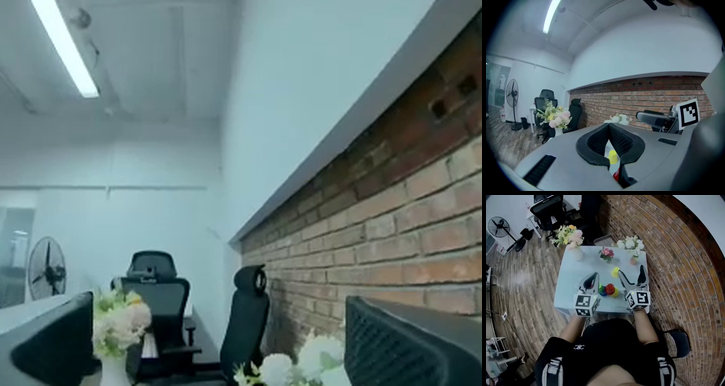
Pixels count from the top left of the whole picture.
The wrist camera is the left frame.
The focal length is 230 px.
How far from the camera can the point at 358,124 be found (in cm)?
52.3

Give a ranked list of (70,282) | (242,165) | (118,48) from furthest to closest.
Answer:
(70,282) > (118,48) > (242,165)

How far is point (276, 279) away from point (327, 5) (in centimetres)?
130.7

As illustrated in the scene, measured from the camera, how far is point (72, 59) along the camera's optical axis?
1621mm

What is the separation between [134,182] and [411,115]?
2870 millimetres

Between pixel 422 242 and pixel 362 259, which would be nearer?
pixel 422 242

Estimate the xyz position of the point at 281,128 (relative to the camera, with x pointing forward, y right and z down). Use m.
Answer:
(0.873, 0.155, -0.247)

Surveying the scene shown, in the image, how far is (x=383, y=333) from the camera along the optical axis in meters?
0.081

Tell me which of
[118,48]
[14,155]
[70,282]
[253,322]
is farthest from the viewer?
[14,155]

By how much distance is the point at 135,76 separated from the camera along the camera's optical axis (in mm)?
2381

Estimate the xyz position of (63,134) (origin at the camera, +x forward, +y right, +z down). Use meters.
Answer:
(2.778, -2.542, -0.855)

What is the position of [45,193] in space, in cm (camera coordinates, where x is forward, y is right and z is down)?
(249.3, -257.5, 1.4)

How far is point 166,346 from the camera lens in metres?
1.309

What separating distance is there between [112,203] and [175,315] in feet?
5.894

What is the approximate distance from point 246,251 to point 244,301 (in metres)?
0.965

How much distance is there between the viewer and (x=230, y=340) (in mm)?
1264

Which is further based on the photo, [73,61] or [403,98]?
[73,61]

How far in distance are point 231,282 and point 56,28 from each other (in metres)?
2.905

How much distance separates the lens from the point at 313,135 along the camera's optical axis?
62.6 cm

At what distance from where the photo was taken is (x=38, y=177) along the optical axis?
251.9 cm

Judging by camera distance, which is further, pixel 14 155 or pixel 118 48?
pixel 14 155

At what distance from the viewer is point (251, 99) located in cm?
130.5

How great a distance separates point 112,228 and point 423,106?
9.546 feet
